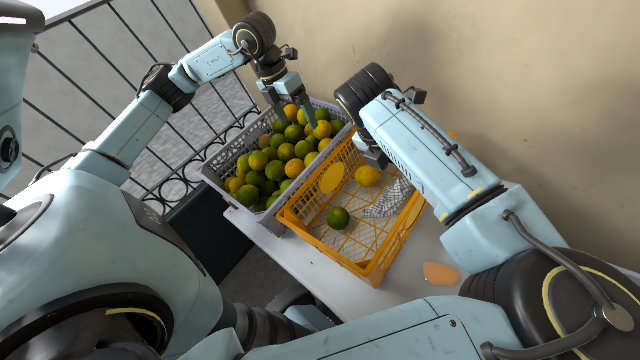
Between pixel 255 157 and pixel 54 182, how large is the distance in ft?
1.483

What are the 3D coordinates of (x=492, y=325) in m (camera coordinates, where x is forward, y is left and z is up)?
(0.154, -0.114, -0.096)

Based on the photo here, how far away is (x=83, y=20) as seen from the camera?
353.7 cm

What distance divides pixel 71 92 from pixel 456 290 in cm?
550.7

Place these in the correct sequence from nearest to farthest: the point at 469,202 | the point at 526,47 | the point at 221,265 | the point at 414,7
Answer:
the point at 469,202 < the point at 526,47 < the point at 414,7 < the point at 221,265

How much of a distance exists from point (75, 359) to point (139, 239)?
0.118 meters

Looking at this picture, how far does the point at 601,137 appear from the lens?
0.446 m

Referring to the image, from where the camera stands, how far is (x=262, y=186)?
77.0cm

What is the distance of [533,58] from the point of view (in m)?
0.425

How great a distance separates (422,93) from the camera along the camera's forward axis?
378mm

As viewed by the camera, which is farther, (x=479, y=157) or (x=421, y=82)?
(x=479, y=157)

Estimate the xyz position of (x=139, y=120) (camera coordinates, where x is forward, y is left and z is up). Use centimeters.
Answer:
(51.7, 40.2, 13.2)

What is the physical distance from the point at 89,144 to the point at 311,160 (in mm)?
506

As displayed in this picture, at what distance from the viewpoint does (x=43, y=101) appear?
348.8 centimetres

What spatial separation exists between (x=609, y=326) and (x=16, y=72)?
0.506m

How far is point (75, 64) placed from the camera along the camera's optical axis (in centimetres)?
360.6

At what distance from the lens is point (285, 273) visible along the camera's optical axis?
1464mm

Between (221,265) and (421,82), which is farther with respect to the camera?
(221,265)

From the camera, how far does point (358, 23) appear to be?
0.587 m

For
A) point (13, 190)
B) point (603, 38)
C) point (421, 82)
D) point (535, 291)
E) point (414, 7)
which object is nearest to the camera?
point (535, 291)

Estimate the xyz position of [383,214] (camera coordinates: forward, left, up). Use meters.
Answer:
(0.635, -0.174, -0.094)

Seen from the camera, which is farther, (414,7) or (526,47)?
(414,7)

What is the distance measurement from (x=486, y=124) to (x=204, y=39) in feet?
18.652
